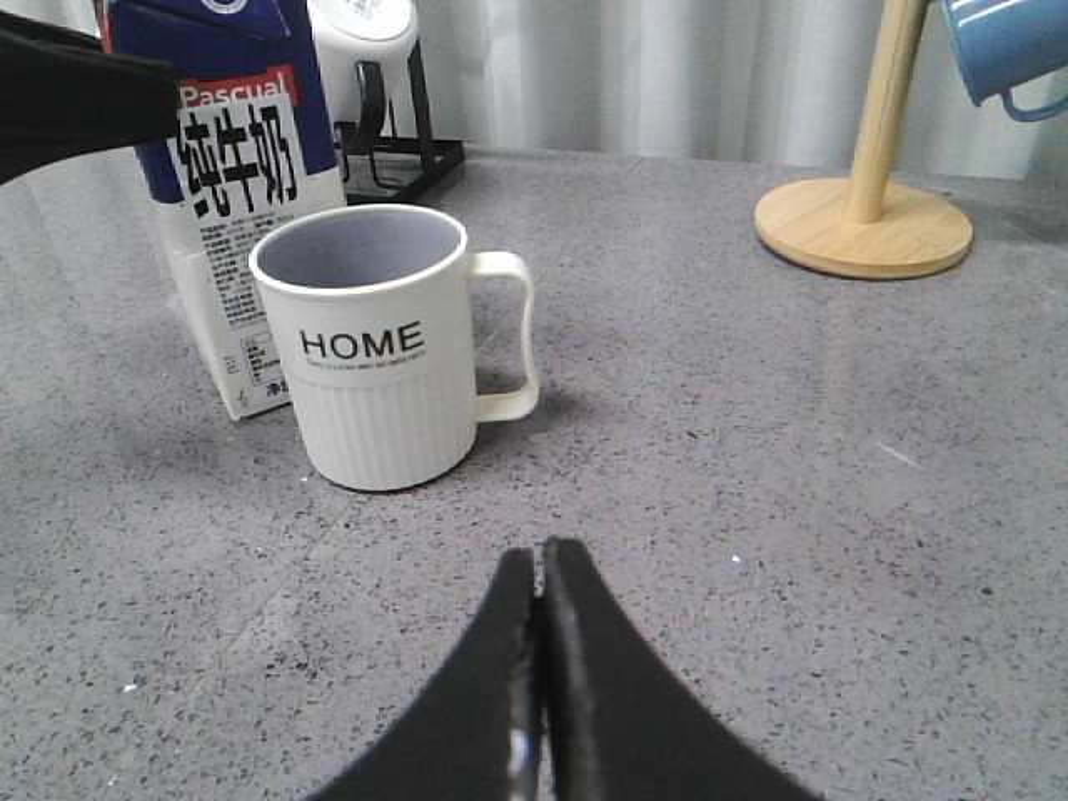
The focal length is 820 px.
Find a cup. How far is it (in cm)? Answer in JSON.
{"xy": [364, 292], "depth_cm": 28.5}
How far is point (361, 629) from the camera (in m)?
0.284
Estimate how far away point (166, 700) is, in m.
0.264
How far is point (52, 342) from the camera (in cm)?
46.8
